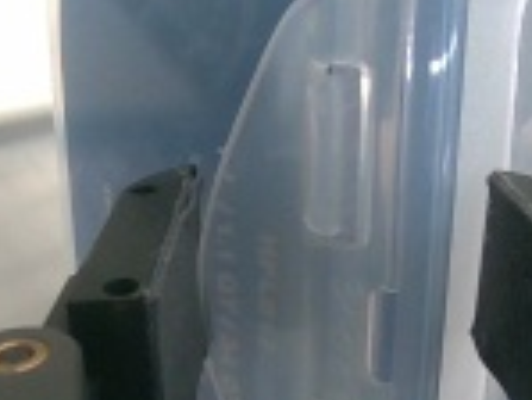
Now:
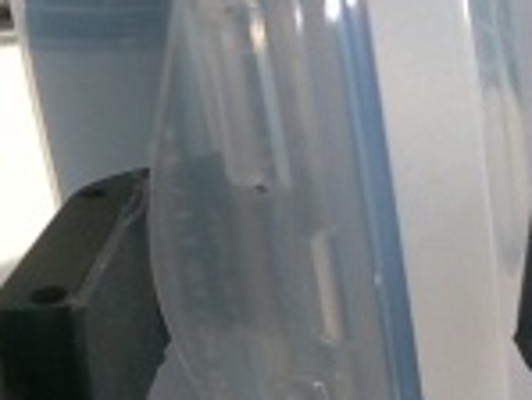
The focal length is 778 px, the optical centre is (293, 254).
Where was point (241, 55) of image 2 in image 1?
moved
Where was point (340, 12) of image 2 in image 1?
moved
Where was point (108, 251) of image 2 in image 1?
on the gripper
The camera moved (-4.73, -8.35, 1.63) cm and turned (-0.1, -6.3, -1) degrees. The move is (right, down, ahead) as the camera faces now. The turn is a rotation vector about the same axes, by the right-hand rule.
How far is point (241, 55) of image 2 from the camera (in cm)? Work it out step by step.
Same point in image 1: it moved, so can't triangulate
Estimated depth: about 10.1 cm
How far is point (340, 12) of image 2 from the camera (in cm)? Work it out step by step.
Same point in image 1: it moved, so can't triangulate
Estimated depth: about 9.5 cm
